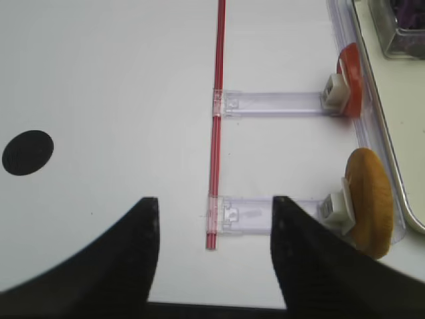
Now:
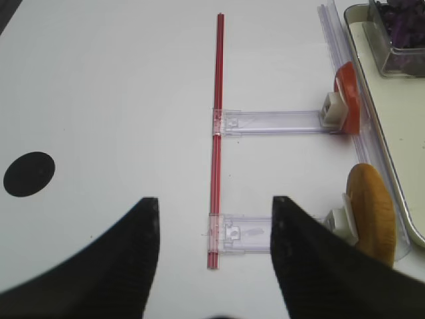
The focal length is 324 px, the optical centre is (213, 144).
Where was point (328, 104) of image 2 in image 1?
[330, 85]
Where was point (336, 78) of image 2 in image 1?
[339, 59]
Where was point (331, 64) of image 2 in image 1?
[335, 43]
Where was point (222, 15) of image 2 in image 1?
out of view
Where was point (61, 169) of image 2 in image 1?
[59, 149]
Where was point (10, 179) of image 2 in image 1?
[8, 157]
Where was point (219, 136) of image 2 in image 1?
[219, 117]
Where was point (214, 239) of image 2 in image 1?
[212, 220]
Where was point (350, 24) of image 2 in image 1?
[356, 2]
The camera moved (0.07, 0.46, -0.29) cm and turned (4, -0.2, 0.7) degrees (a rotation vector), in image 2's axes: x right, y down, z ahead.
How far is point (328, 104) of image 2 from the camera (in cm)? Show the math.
Same point in image 1: (330, 85)
Lens distortion: small
Corrected for the turn = (330, 85) rotated by (-4, 0.2, -0.7) degrees = (329, 107)
Disparity in y = 107 - 104 = 3 px, too small to triangulate
Estimated depth ≈ 37.6 cm
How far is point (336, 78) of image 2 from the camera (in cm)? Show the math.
Same point in image 1: (339, 59)
Lens distortion: small
Corrected for the turn = (339, 59) rotated by (-4, 0.2, -0.7) degrees = (337, 81)
Disparity in y = 81 - 78 = 3 px, too small to triangulate
Estimated depth ≈ 37.4 cm
